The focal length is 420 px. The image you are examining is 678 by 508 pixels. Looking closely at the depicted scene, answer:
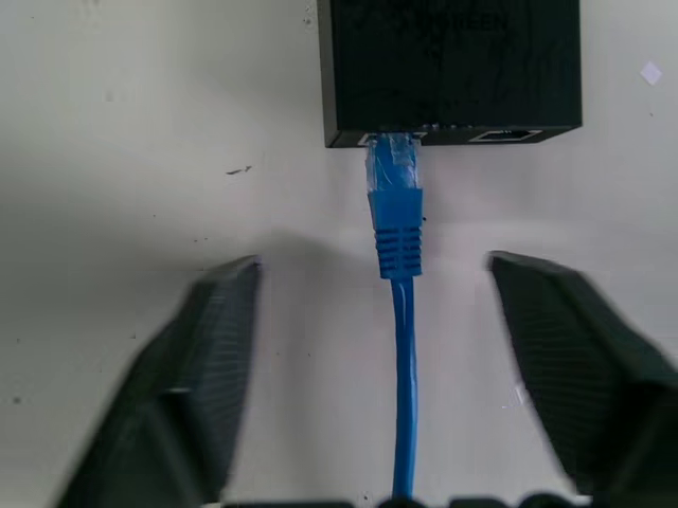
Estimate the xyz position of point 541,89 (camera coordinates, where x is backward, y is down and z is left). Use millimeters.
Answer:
(-92, -37, -46)

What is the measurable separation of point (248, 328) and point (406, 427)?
0.044 meters

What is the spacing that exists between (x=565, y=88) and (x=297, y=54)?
64mm

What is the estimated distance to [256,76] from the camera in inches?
4.11

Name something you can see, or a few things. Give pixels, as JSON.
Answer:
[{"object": "blue Ethernet cable", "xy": [396, 227]}]

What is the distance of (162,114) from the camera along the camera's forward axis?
0.103m

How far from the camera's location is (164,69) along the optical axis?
4.01 inches

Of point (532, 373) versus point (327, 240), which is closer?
point (532, 373)

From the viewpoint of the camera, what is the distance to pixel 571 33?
0.091 meters

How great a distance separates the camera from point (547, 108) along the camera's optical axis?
0.093 metres

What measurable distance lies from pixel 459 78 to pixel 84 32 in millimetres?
89

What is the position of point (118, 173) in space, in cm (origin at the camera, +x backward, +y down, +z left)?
(-10.3, -2.0, 5.4)

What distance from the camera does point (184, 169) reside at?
10.5 cm

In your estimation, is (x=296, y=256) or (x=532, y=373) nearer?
(x=532, y=373)

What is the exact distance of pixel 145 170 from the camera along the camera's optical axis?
0.104m

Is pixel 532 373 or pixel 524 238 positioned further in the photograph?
pixel 524 238

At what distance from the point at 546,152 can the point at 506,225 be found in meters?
0.024

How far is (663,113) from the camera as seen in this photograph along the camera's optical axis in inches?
4.77
